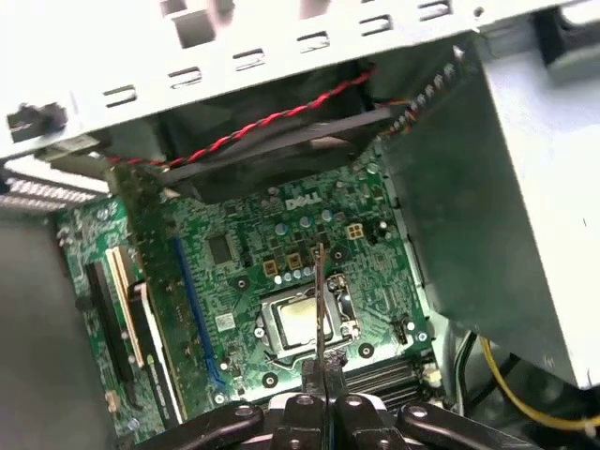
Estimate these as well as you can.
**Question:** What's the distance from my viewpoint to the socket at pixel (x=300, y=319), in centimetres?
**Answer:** Looks like 27.1 cm.

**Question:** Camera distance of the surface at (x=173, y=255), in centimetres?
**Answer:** It's roughly 25.8 cm from the lens.

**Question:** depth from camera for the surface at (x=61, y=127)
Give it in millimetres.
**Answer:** It's about 120 mm away.

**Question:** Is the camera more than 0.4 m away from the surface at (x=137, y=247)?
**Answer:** No.

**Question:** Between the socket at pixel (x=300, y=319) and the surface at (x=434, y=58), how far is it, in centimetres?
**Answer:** Best guess: 18.7 cm.

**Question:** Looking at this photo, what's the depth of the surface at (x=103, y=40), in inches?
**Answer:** Roughly 11.3 in.

